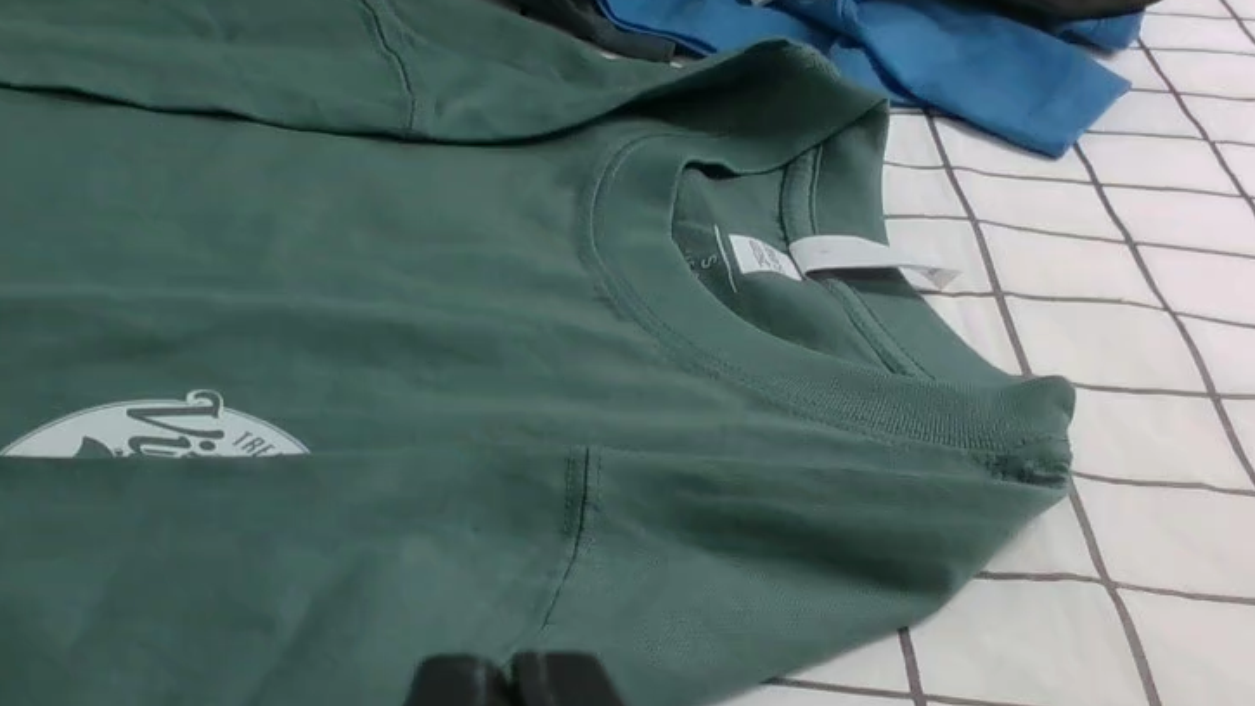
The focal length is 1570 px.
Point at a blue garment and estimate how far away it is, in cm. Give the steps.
Pixel: (921, 45)
Edges: (610, 18), (1126, 89)
Apparent size = √((1126 - 610)² + (89 - 18)²) = 521 px
Real size ≈ 18.3 cm
Depth = focal length × real size / apparent size = 1570 × 18.3 / 521 = 55.1 cm
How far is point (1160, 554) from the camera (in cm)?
37.4
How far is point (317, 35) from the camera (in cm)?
55.7
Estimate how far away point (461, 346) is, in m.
0.422
